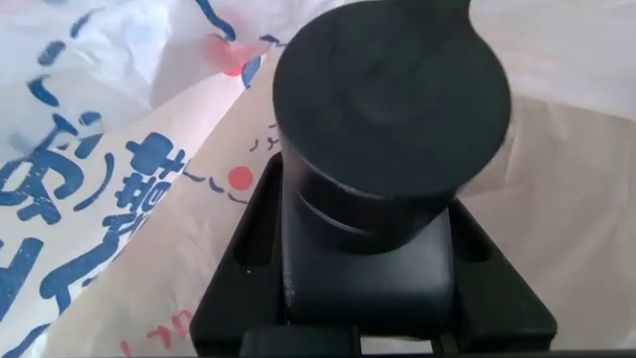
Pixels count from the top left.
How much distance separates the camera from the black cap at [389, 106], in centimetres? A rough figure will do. 5 centimetres.
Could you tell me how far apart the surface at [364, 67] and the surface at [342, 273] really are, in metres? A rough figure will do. 0.04 metres.
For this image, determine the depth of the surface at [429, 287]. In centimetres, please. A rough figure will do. 7 centimetres.
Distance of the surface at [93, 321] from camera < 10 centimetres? No.
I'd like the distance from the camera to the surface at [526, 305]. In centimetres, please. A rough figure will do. 7 centimetres.
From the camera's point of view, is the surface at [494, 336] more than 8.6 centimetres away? No.
